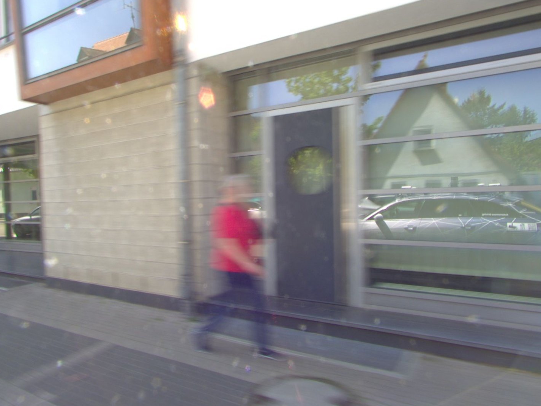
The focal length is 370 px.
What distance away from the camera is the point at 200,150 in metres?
4.49

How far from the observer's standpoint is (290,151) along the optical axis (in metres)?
4.59

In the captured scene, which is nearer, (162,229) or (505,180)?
(505,180)

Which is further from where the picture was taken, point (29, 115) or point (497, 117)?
point (29, 115)

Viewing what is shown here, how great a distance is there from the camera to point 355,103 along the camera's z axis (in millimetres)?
4250

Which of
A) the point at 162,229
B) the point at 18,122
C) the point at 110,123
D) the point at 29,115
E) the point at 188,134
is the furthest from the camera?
the point at 18,122

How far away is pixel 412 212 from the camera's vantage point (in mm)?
4206

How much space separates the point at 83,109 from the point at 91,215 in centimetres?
157

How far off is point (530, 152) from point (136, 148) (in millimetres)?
4439

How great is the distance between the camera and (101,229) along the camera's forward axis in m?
5.35

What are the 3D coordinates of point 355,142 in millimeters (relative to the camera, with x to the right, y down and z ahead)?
(930, -643, 4226)

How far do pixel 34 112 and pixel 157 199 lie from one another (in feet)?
12.7

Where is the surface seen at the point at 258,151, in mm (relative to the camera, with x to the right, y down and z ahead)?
(-159, -634, 4785)

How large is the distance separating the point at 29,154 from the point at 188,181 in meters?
6.91

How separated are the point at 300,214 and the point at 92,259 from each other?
3.28 metres

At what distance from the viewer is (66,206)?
575 centimetres

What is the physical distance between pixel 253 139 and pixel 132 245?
2180mm

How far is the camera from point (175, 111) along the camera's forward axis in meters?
4.62

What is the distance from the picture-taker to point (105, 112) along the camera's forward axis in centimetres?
521

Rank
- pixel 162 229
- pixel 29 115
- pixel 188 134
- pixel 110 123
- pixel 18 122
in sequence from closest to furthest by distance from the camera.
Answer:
pixel 188 134
pixel 162 229
pixel 110 123
pixel 29 115
pixel 18 122

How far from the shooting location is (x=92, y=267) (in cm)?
548

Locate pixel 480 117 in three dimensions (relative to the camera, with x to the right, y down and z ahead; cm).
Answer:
(208, -81, 393)
